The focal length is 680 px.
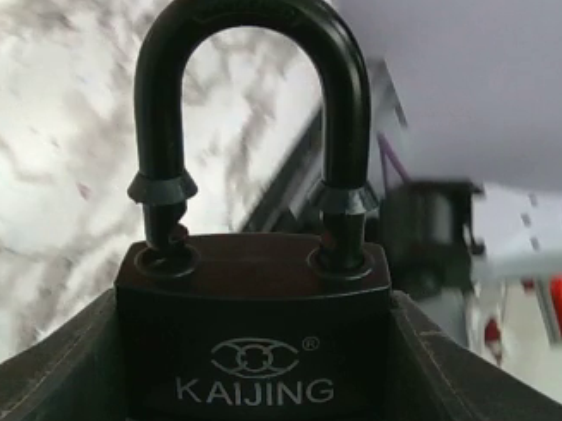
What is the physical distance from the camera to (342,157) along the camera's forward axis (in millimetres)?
120

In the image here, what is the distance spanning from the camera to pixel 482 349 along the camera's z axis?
2.981ft

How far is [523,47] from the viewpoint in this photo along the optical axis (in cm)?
70.8

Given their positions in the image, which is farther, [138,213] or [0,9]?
[138,213]

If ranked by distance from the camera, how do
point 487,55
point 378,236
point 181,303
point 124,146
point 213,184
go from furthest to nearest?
point 487,55, point 378,236, point 213,184, point 124,146, point 181,303

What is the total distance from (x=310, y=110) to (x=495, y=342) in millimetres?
479

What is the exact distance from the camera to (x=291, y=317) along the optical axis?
0.122 m

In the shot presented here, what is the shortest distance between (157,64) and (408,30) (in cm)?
67.2

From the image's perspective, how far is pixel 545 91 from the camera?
0.730 metres

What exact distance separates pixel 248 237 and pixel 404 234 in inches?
14.40

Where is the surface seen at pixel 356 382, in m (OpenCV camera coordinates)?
(0.015, 0.033, 0.130)

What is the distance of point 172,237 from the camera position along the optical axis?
13.0 cm

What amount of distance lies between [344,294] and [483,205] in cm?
37.8

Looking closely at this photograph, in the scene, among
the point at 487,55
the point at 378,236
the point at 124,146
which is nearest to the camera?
the point at 124,146

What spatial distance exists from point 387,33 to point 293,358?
2.218 feet

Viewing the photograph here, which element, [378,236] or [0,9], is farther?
[378,236]

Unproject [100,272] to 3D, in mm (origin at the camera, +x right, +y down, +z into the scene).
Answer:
(-101, 35, 379)

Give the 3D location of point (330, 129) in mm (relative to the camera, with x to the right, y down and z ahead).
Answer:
(9, -14, 119)

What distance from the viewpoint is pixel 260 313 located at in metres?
0.122

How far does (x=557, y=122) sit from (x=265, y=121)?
1.229 ft

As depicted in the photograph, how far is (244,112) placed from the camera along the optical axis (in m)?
0.530

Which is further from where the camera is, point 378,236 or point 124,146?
point 378,236

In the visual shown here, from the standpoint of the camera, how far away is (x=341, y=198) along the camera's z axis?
122 millimetres
